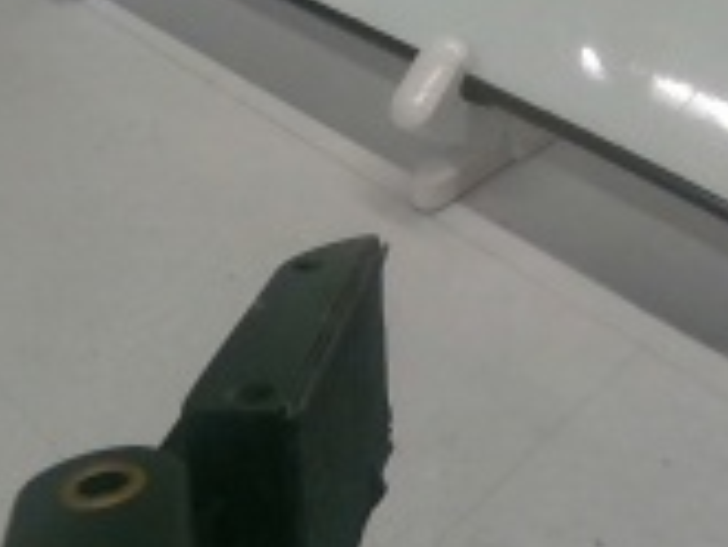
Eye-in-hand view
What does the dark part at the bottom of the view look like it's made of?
It looks like dark plastic.
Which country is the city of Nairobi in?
Nairobi is in Kenya.
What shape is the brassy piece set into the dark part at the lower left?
A round ring
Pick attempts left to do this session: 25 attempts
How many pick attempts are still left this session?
There are 25 attempts left.
Ranking the spot at pixel <55, 37> and the white peg at <434, 77> by distance from the camera, which comes out farther?
The spot at pixel <55, 37>.
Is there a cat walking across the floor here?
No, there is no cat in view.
closest to cam between the spot at pixel <439, 6> and the spot at pixel <28, 121>?
The spot at pixel <439, 6>.
What's the z-distance of the spot at pixel <236, 33> from the camera? No need to be exact.
30 centimetres.
